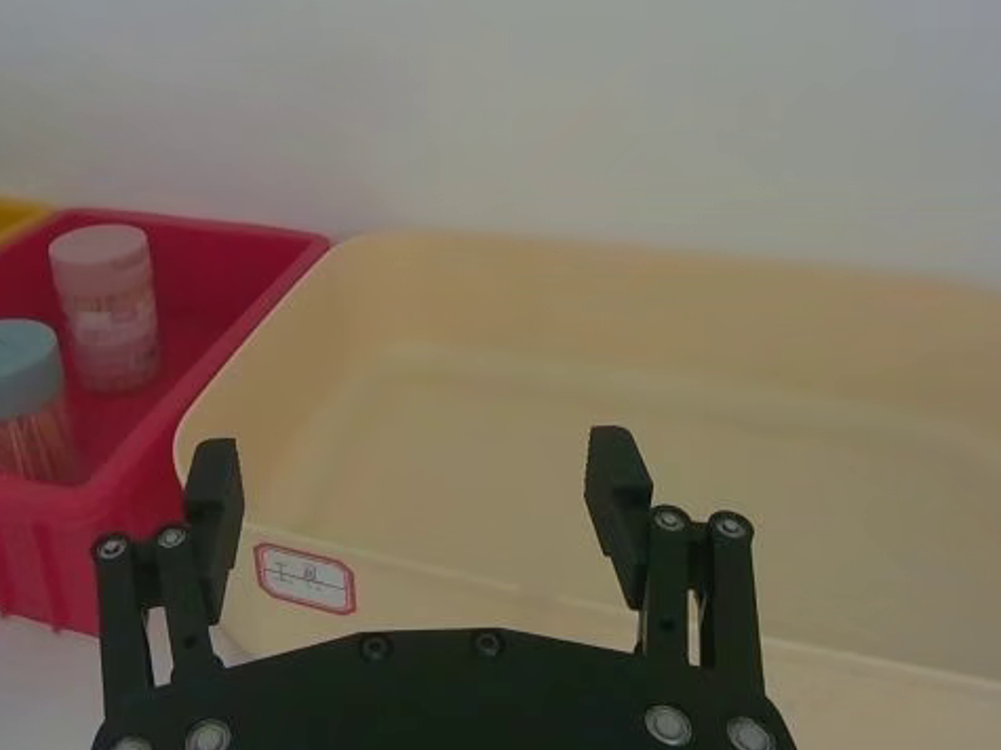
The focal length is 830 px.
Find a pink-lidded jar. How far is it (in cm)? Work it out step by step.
Location: (97, 262)
Edges: (95, 225), (122, 389)
Span in the image = sqrt((122 - 95)^2 + (389 - 225)^2) = 166 px
Physical span ≈ 8.9 cm
Depth = focal length * physical span / span in the image = 830 * 8.9 / 166 = 44.5 cm
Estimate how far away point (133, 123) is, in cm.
49.8
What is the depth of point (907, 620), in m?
0.311
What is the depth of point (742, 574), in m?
0.139
